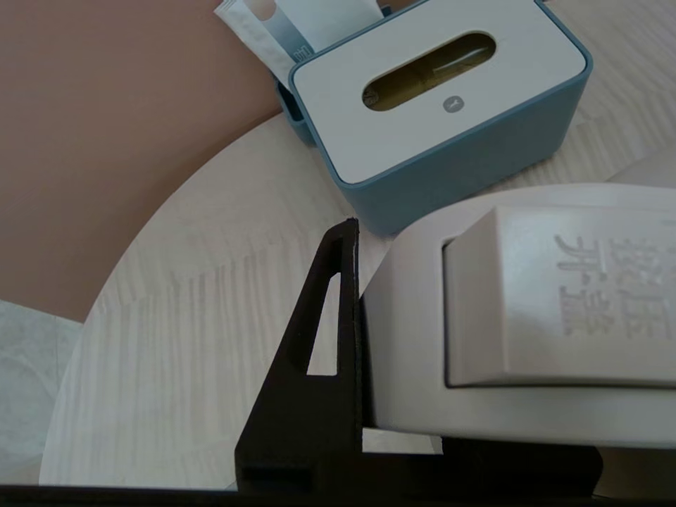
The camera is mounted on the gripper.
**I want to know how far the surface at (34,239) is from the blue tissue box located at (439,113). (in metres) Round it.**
roughly 0.46 metres

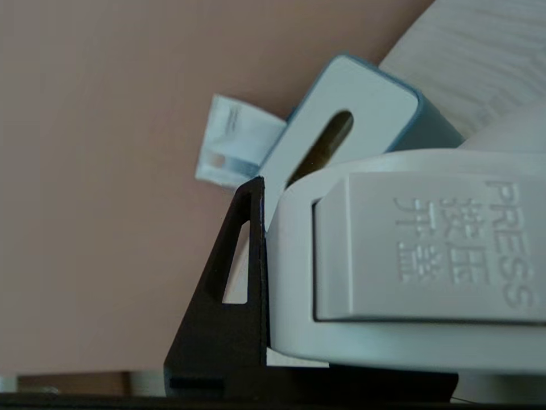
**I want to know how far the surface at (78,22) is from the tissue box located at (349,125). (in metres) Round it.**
roughly 0.23 metres

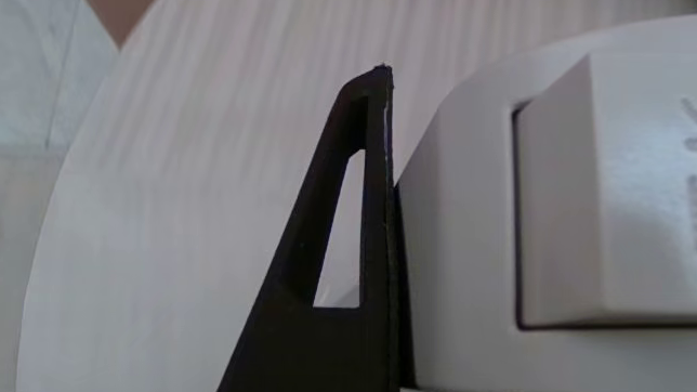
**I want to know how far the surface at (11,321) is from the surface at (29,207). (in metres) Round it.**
roughly 0.18 metres

